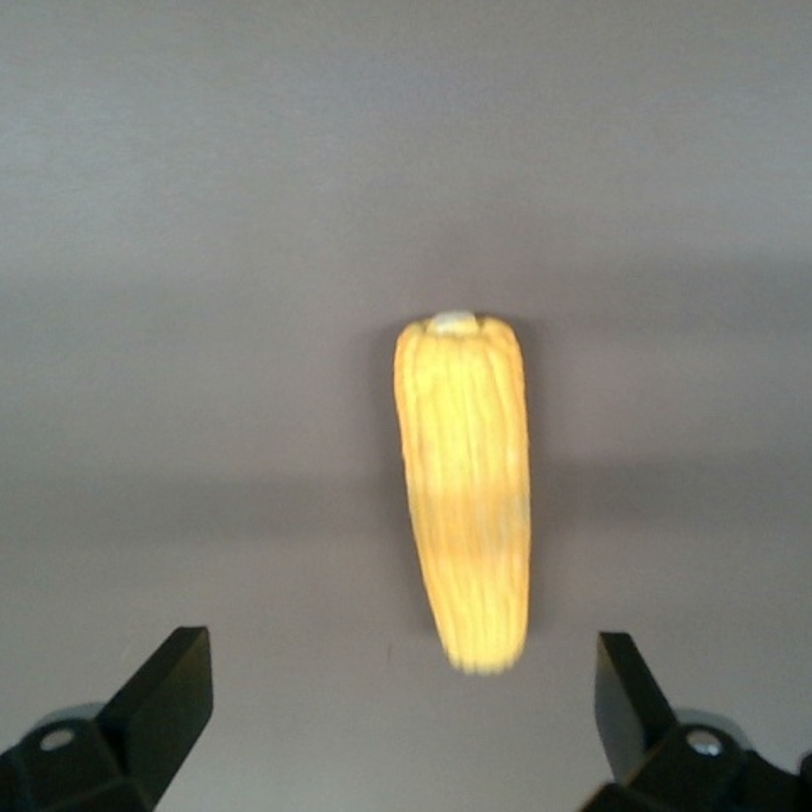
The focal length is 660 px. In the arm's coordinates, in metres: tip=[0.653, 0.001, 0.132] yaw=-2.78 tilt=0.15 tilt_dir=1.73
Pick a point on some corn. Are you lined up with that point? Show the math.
Corn: pixel (467, 481)
Going straight down, the gripper lands at: (429, 501)
Error right in the picture ≈ 0.014 m
Error up in the picture ≈ 0.010 m
Picture right, in the arm's axes = (cos(yaw), sin(yaw)) = (cos(-2.78), sin(-2.78)) = (-0.935, -0.354)
Picture up, in the arm's axes = (-sin(yaw), cos(yaw)) = (0.354, -0.935)
Move = error right × picture right + error up × picture up = 0.014 × (-0.935, -0.354) + 0.010 × (0.354, -0.935) = (-0.010, -0.014) m
Goal = tip + move = (0.653, 0.001) + (-0.010, -0.014) = (0.643, -0.013) m
Length of the move = √((-0.010)² + (-0.014)²) = 0.017 m
Lined up (within 0.02 m)? 0.017 < 0.02, so yes
